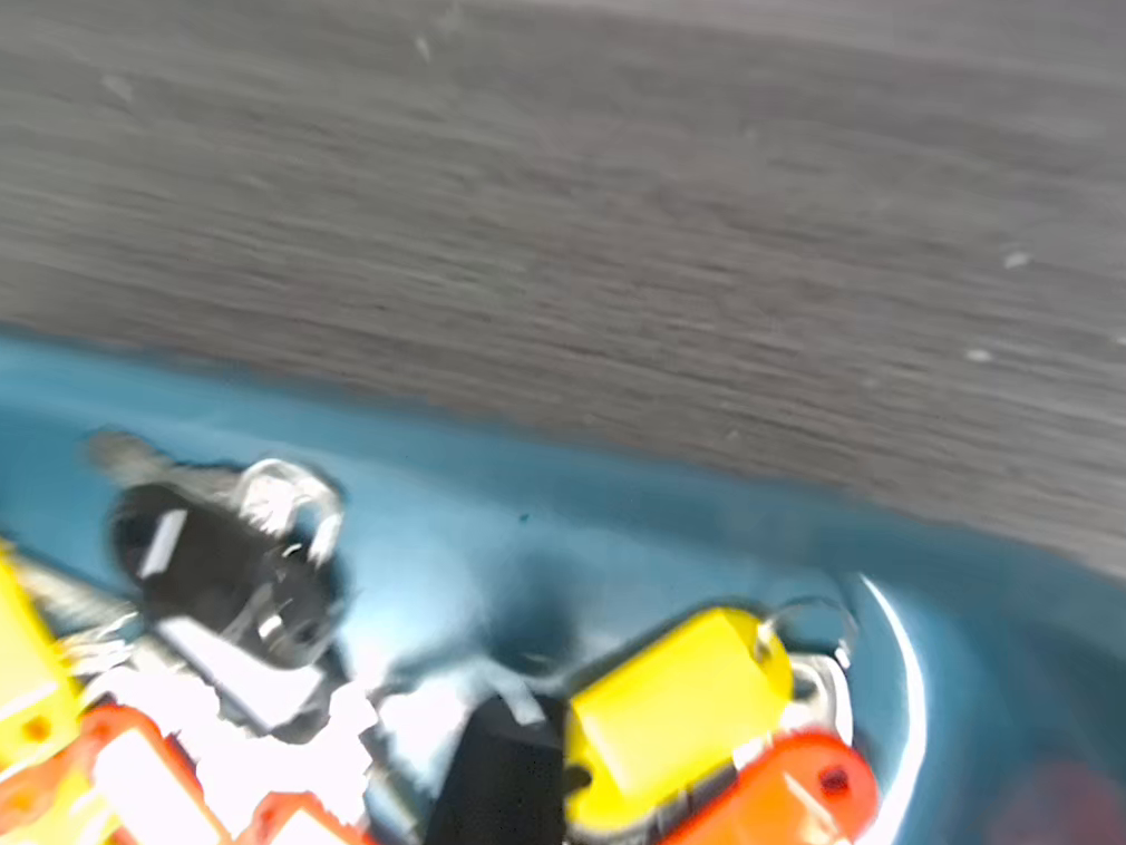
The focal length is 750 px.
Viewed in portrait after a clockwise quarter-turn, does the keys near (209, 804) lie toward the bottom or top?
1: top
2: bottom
1
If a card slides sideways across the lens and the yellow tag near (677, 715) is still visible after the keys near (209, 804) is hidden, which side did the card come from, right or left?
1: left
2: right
1
